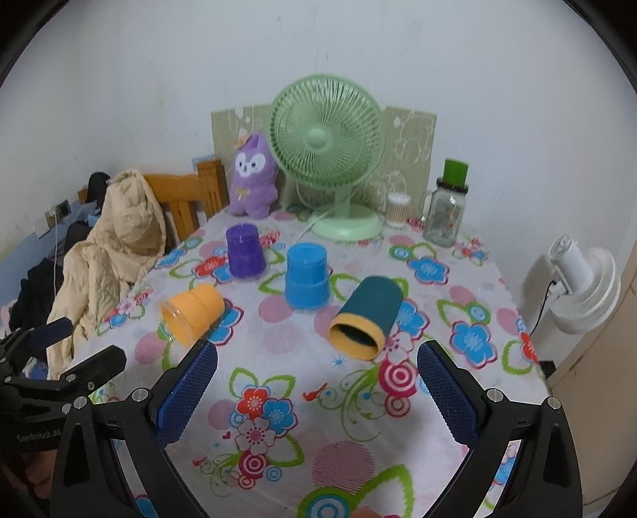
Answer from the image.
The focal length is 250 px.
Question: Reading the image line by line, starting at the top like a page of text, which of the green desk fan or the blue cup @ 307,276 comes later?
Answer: the blue cup

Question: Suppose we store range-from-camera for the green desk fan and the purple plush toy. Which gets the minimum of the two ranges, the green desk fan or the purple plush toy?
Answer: the green desk fan

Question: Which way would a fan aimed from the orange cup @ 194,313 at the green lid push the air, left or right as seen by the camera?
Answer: right

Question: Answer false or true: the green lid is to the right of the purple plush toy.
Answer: true

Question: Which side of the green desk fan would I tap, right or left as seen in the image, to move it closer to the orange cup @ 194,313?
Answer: right

